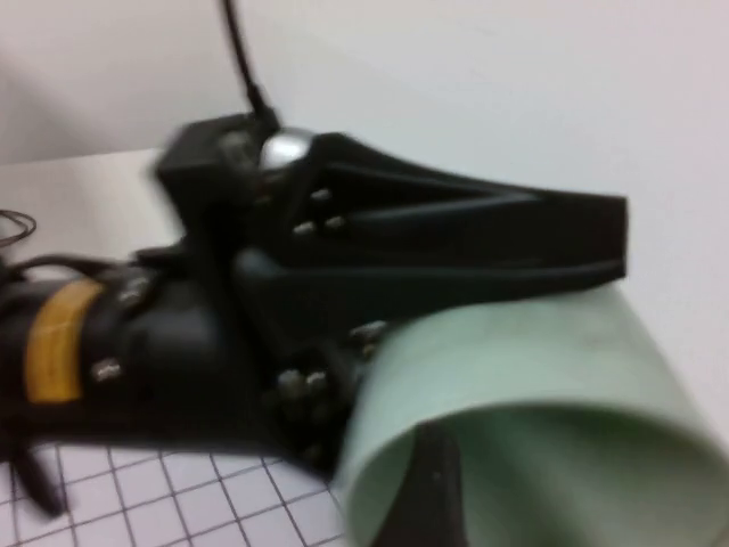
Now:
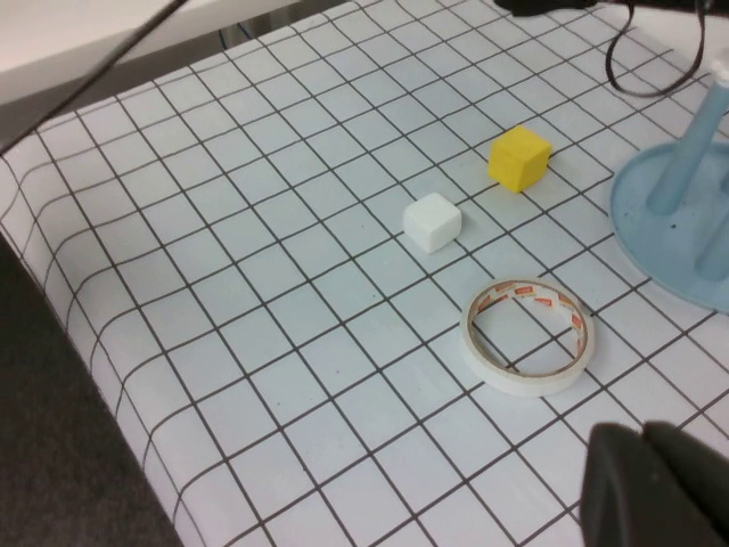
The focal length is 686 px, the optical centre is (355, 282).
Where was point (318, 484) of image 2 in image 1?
out of view
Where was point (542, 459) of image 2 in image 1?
out of view
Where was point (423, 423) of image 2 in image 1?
out of view
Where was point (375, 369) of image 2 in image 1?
out of view
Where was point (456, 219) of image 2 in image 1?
out of view
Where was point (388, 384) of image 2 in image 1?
out of view
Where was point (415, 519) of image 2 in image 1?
out of view
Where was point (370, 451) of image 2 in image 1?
out of view
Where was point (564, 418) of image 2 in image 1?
out of view
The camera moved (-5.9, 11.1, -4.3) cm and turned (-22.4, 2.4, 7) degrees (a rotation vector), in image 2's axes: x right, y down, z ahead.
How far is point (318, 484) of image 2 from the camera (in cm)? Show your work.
In image 1: out of view, so can't triangulate
Depth by eye ≈ 43.3 cm
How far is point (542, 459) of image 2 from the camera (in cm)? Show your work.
In image 1: out of view, so can't triangulate
Depth by eye ≈ 44.0 cm
